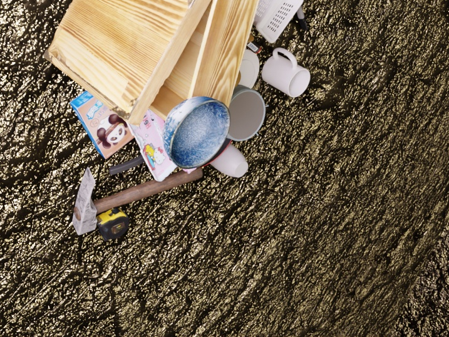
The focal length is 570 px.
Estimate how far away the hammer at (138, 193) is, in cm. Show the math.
Edges: (75, 229), (201, 168)
Actual span across the line of sight ~ 29.4 cm
Apparent span = sqrt((201 - 75)**2 + (229 - 168)**2) = 140 px
Distance = focal length * actual span / apparent span = 570 * 29.4 / 140 = 119.7 cm
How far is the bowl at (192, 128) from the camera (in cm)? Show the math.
Edges: (196, 96), (196, 168)
Actual span across the line of sight ~ 10.6 cm
Apparent span = 168 - 96 = 72 px
Distance = focal length * actual span / apparent span = 570 * 10.6 / 72 = 83.9 cm
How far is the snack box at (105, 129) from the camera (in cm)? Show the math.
Edges: (81, 94), (120, 148)
Actual span across the line of sight ~ 13.3 cm
Apparent span = sqrt((120 - 81)**2 + (148 - 94)**2) = 67 px
Distance = focal length * actual span / apparent span = 570 * 13.3 / 67 = 113.1 cm
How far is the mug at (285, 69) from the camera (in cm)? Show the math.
Edges: (266, 60), (307, 87)
Actual span across the line of sight ~ 11.6 cm
Apparent span = sqrt((307 - 266)**2 + (87 - 60)**2) = 49 px
Distance = focal length * actual span / apparent span = 570 * 11.6 / 49 = 134.9 cm
